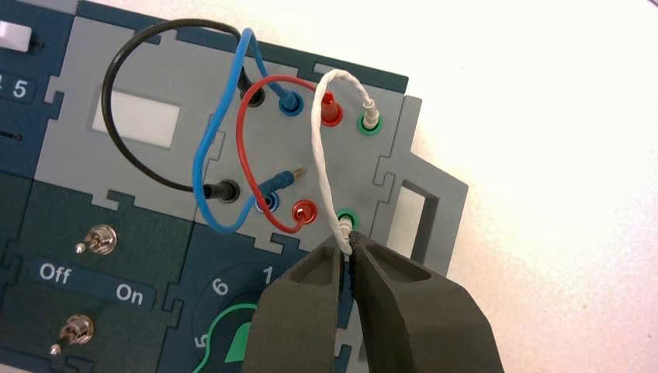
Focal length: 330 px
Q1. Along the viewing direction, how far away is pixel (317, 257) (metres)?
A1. The camera is 0.107 meters from pixel (317, 257).

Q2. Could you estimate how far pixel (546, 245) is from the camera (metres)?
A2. The camera is 0.265 meters from pixel (546, 245).

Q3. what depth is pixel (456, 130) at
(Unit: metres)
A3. It's 0.269 meters away.

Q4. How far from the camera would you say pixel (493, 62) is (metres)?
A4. Approximately 0.268 meters.

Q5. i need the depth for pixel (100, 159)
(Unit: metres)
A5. Somewhere near 0.190 meters.

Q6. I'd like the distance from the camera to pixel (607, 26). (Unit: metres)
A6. I'd say 0.265 meters.

